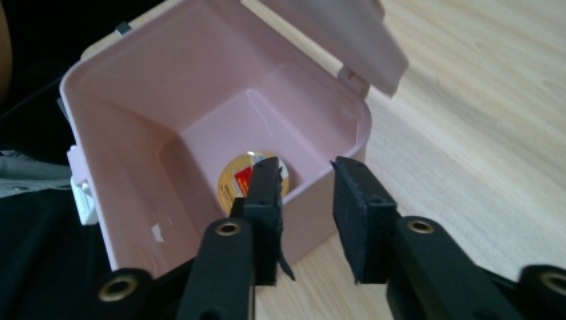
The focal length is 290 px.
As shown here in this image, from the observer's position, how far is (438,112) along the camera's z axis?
0.285 m

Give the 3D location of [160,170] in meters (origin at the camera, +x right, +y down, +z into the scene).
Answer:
(-0.128, 0.010, 0.306)

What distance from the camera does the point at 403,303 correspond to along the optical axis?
6.7 centimetres

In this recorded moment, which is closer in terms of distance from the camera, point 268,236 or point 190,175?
point 268,236

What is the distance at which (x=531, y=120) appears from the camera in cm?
26.0

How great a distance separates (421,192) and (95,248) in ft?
1.011

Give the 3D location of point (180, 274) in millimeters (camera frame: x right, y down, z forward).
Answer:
(-22, 25, 63)

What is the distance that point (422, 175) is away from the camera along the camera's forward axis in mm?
260

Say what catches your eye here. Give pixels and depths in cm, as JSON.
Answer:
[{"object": "box wall", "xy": [134, 134], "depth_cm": 29.3}]

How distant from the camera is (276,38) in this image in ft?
0.745

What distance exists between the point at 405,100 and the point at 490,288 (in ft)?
0.917

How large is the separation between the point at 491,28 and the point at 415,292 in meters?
0.375

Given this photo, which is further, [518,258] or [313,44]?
[313,44]

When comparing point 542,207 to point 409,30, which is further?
point 409,30

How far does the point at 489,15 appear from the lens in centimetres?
32.9

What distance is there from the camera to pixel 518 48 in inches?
11.77

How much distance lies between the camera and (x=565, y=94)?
10.43 inches

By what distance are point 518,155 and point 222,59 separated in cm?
29.2
